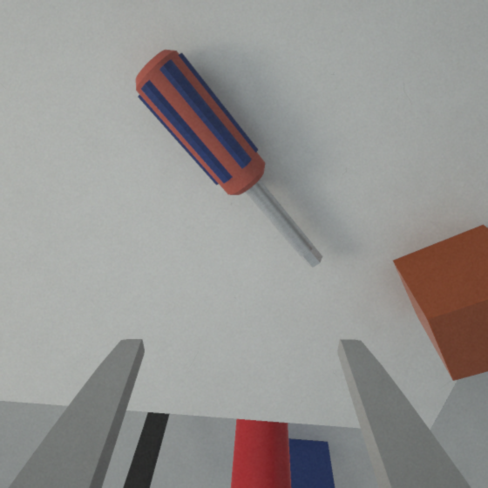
How distant is the spot at pixel [434, 355] from the gripper fingertips? Give it in meters. Round it.
Answer: About 0.18 m.
How distant is the cube from the gripper fingertips? Give it in meters. Round it.
Answer: About 0.10 m.
How distant is the screwdriver from the gripper fingertips? Give it in meters. Round it.
Answer: About 0.09 m.
How distant is the spot at pixel [348, 64] from the gripper fingertips? Give it in meters. Round it.
Answer: About 0.13 m.
